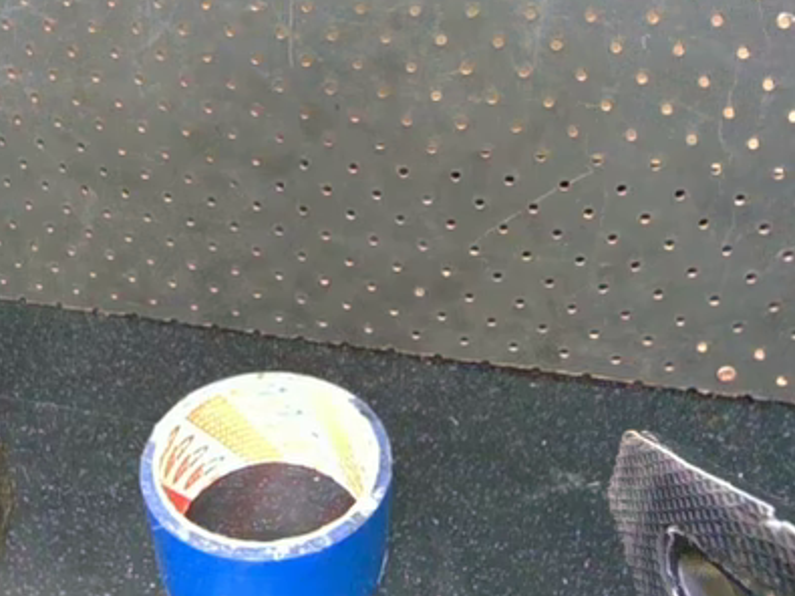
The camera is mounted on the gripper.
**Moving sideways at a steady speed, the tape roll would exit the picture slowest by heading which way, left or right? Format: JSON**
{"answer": "right"}

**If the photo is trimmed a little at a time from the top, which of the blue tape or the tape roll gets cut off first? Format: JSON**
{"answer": "the tape roll"}

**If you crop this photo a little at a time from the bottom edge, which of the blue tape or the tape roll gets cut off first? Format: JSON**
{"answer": "the blue tape"}

